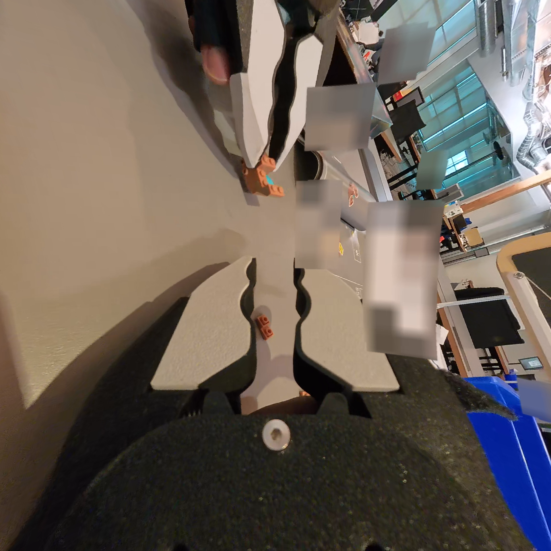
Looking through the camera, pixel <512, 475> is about 30.7 cm away.
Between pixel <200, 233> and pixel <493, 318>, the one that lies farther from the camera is pixel <493, 318>.
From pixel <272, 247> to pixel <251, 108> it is 9.7 cm.
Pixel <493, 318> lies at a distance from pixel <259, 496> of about 280.7 cm.
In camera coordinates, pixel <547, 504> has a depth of 28.3 cm.
